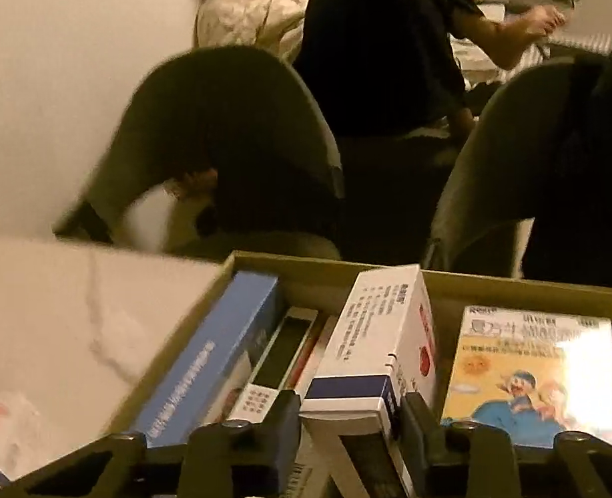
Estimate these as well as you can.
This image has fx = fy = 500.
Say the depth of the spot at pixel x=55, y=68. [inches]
31.7 inches
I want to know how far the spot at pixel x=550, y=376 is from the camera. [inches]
6.1 inches
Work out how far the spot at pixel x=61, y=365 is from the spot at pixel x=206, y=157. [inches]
24.1 inches
